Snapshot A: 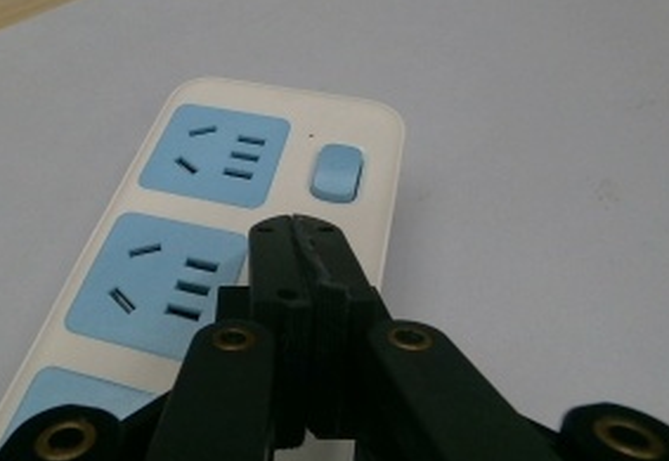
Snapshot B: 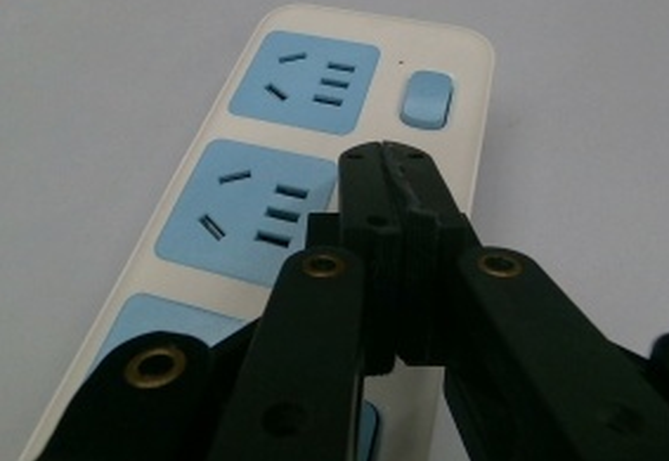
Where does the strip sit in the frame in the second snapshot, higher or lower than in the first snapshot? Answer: higher
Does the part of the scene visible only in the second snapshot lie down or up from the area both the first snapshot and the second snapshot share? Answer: down
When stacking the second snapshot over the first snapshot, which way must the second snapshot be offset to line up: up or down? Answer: down
